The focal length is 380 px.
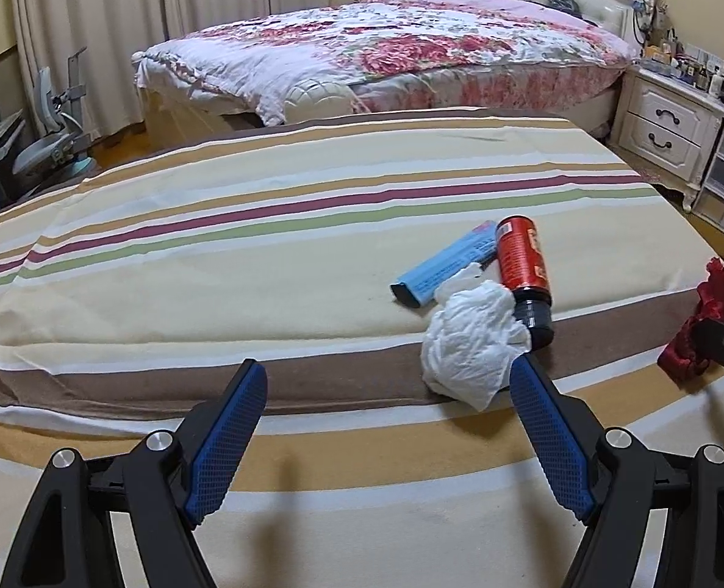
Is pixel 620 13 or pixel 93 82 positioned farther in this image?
pixel 93 82

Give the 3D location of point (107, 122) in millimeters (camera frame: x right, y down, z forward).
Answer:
(-1809, -1137, 1963)

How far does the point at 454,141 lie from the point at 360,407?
0.793ft

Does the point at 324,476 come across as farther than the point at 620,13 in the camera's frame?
No

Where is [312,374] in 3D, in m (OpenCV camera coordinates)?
(-0.021, 0.034, 0.155)

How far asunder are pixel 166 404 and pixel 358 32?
3.119 feet

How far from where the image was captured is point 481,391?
0.414 feet

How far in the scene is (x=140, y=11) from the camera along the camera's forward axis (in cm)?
159.7

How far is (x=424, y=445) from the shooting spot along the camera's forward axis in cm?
13.1

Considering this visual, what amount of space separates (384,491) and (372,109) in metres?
0.537

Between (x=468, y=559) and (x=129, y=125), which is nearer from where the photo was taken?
(x=468, y=559)

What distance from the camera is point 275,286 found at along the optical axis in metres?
0.190

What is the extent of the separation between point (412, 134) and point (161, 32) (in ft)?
8.509

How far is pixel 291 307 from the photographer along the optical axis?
0.181 metres

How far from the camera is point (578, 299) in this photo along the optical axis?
170 millimetres

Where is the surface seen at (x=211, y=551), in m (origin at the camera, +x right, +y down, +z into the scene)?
(-0.056, 0.094, 0.104)

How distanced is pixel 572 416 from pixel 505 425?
59 mm

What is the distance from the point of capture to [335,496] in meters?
0.120

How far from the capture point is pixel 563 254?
0.193 m

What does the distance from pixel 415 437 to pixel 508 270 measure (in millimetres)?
87

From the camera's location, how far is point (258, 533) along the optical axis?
11.1 cm

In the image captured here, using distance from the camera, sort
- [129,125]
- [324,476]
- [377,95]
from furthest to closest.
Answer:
[129,125], [377,95], [324,476]

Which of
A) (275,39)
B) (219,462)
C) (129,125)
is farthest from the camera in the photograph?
(129,125)
